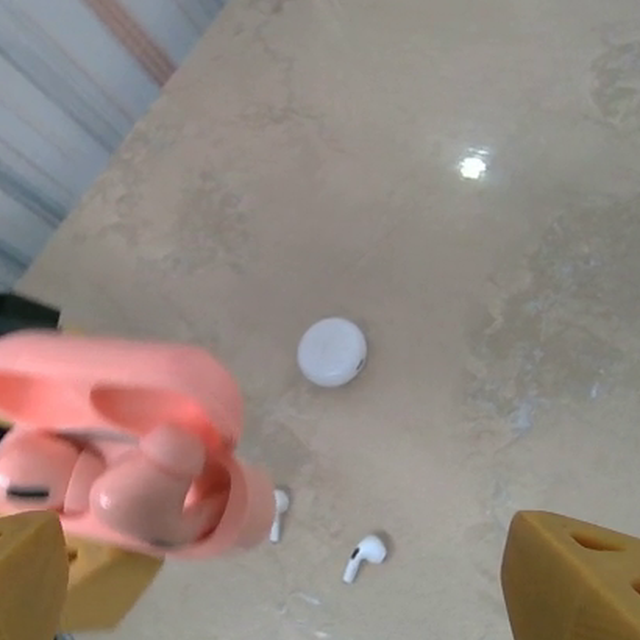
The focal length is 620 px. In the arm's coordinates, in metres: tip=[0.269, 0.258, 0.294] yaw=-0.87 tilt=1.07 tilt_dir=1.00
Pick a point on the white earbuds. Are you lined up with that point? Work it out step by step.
White earbuds: pixel (366, 553)
Where the gripper would land if lowered vertically: (551, 634)
Gap right in the picture ≈ -0.093 m
Gap up in the picture ≈ 0.043 m
Picture right, in the arm's axes = (cos(yaw), sin(yaw)) = (cos(-0.87), sin(-0.87)) = (0.645, -0.764)
Picture up, in the arm's axes = (-sin(yaw), cos(yaw)) = (0.764, 0.645)
Move = gap right * picture right + gap up * picture up = -0.093 * (0.645, -0.764) + 0.043 * (0.764, 0.645) = (-0.027, 0.099) m
Goal = tip + move = (0.269, 0.258) + (-0.027, 0.099) = (0.242, 0.357) m
Length of the move = sqrt((-0.027)^2 + 0.099^2) = 0.103 m
Lined up (within 0.02 m)? 0.103 >= 0.02, so no
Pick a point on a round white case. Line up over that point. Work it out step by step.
Round white case: pixel (331, 353)
Where the gripper would land if lowered vertically: (551, 634)
Gap right in the picture ≈ -0.105 m
Gap up in the picture ≈ 0.172 m
Picture right, in the arm's axes = (cos(yaw), sin(yaw)) = (cos(-0.87), sin(-0.87)) = (0.645, -0.764)
Picture up, in the arm's axes = (-sin(yaw), cos(yaw)) = (0.764, 0.645)
Move = gap right * picture right + gap up * picture up = -0.105 * (0.645, -0.764) + 0.172 * (0.764, 0.645) = (0.064, 0.191) m
Goal = tip + move = (0.269, 0.258) + (0.064, 0.191) = (0.333, 0.449) m
Length of the move = sqrt(0.064^2 + 0.191^2) = 0.201 m
Lined up before the move (within 0.02 m)? 0.201 >= 0.02, so no
